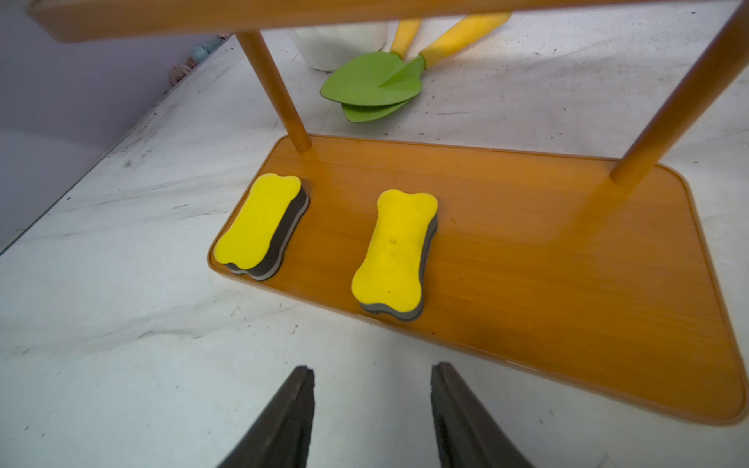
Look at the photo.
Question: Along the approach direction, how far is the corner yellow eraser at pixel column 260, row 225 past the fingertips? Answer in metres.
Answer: 0.096m.

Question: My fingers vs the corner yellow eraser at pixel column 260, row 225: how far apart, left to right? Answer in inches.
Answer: Left 3.0in.

